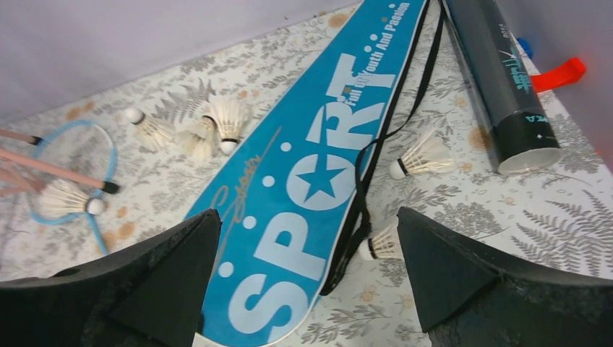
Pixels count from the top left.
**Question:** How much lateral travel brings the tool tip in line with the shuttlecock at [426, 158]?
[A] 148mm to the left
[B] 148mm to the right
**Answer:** B

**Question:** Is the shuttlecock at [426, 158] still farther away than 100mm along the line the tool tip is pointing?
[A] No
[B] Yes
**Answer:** B

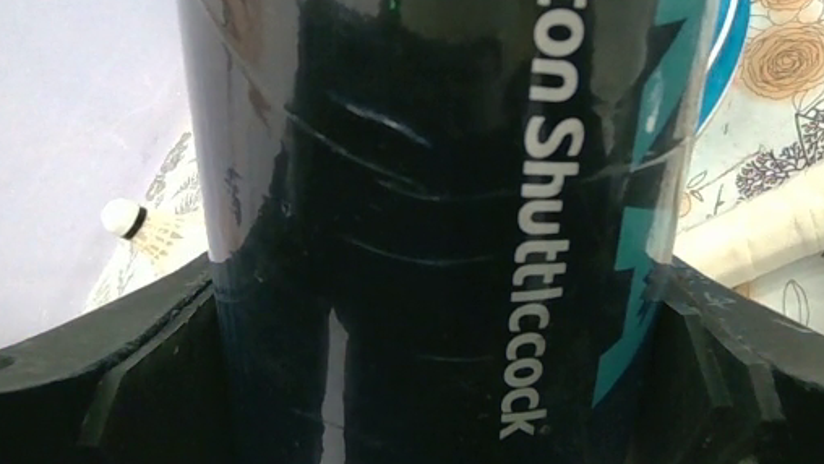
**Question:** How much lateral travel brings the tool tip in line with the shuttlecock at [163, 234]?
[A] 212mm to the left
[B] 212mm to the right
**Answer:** A

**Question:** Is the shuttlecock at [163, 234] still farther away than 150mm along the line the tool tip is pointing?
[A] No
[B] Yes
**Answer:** B

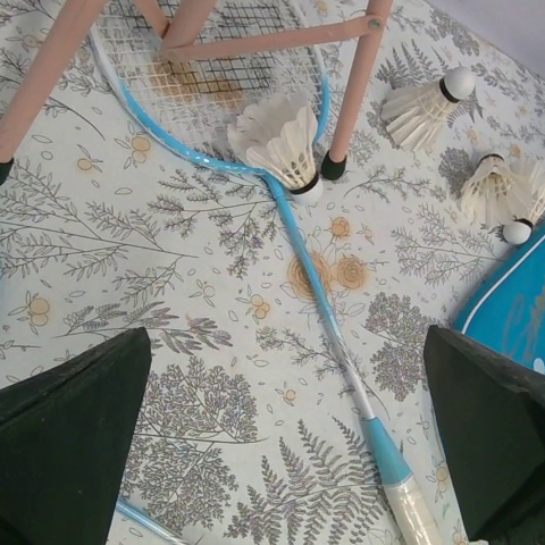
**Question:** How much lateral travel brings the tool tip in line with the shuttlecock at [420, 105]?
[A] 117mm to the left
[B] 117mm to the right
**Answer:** B

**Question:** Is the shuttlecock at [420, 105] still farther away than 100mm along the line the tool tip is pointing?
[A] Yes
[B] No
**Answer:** A

